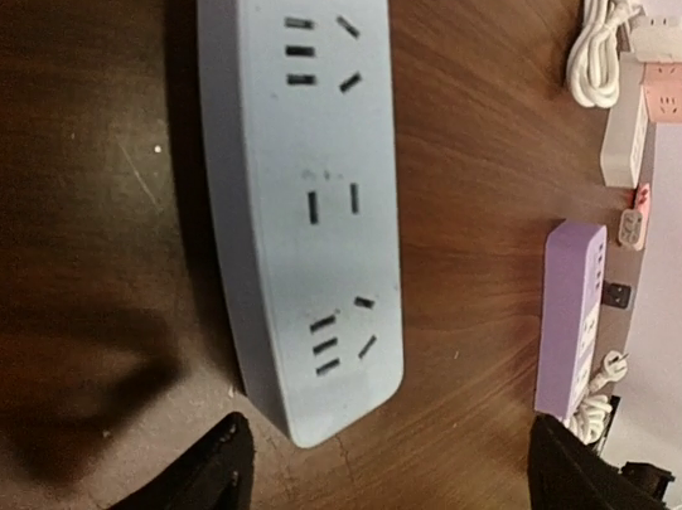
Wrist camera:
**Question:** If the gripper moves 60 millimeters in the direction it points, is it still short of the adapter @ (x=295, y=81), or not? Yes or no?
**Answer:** no

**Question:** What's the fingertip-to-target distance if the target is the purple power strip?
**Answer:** roughly 209 millimeters

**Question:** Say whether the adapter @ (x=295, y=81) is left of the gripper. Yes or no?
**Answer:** yes

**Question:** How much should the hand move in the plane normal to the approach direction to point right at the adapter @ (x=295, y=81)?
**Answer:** left by 21 millimeters and up by 78 millimeters

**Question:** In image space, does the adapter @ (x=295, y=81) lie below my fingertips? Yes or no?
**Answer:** no

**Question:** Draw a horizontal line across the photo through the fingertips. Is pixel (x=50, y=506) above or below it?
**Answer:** below

